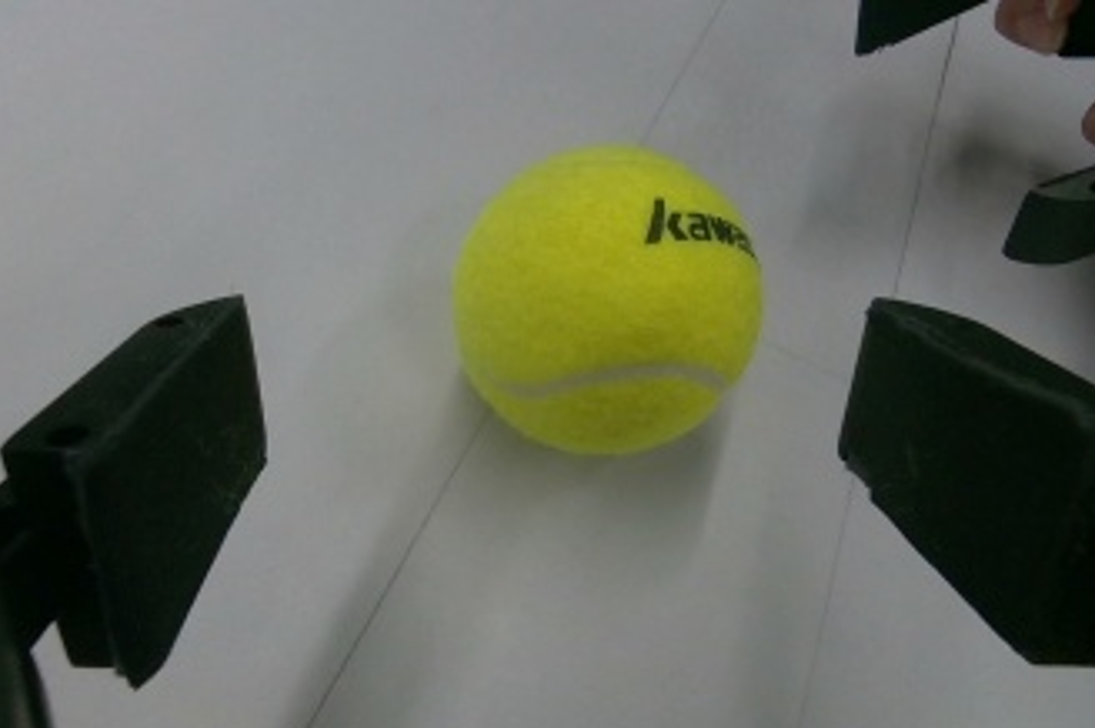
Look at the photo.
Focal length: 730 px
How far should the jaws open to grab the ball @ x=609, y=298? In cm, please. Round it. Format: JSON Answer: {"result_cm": 6}
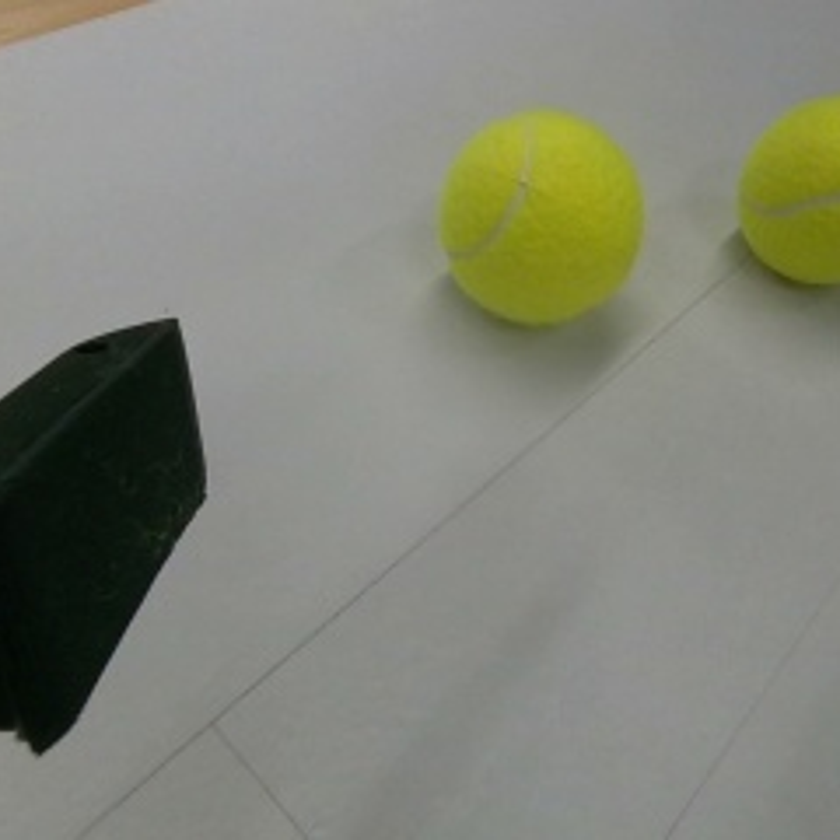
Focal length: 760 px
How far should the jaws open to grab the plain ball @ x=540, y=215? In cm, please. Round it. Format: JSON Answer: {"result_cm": 6}
